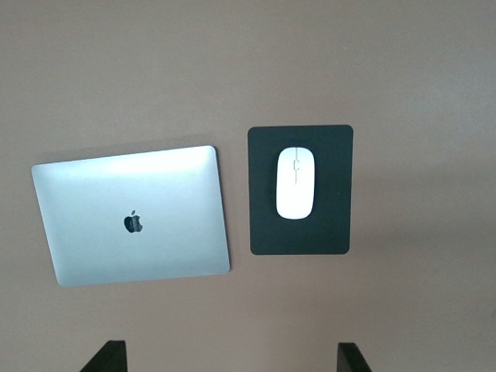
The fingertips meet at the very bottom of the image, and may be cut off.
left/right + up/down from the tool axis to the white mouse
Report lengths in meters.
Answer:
right 0.072 m, then up 0.094 m
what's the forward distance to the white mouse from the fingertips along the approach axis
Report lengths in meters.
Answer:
0.396 m
